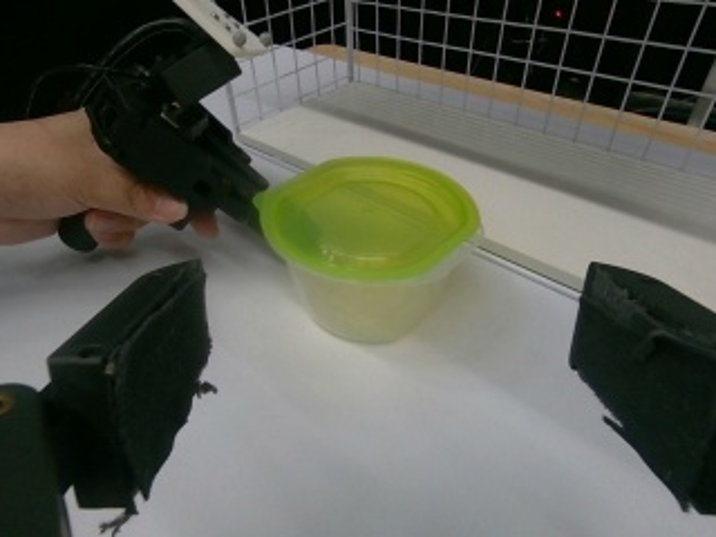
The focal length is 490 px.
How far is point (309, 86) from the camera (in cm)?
49.8
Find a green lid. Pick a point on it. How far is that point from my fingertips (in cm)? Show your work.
Where the fingertips would meet: pixel (379, 296), depth: about 11.2 cm
Green lid: pixel (370, 218), depth: about 24.9 cm
Forward = object depth - fingertip depth = 24.9 - 11.2 = 13.7 cm
Right of the fingertips: about 0.6 cm
Down from the fingertips: about -3.2 cm
Distance = sqrt(forward^2 + right^2 + down^2) = sqrt(13.7^2 + 0.6^2 + (-3.2)^2) = 14.1 cm
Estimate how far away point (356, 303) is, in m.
0.228
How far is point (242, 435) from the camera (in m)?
0.220
